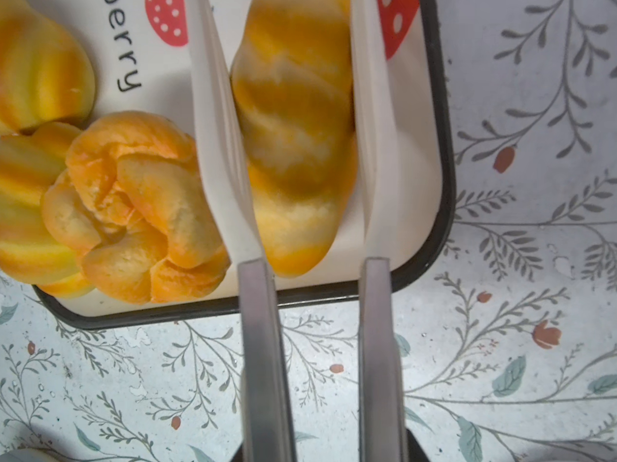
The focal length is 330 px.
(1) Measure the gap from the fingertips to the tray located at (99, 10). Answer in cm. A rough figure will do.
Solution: About 24 cm from the tray located at (99, 10).
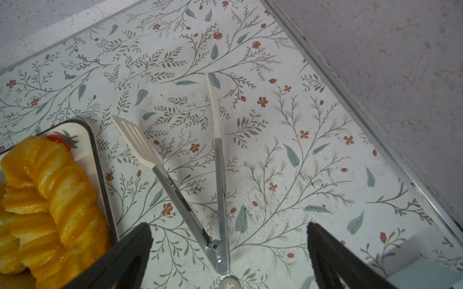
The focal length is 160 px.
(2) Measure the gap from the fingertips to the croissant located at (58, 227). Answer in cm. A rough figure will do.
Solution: About 24 cm from the croissant located at (58, 227).
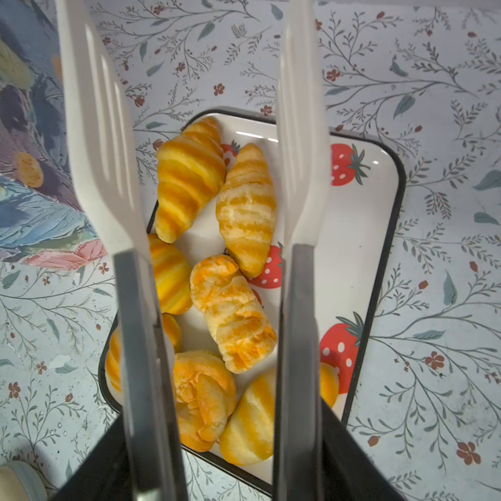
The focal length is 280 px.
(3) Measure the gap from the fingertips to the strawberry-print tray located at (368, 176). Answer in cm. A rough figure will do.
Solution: About 30 cm from the strawberry-print tray located at (368, 176).
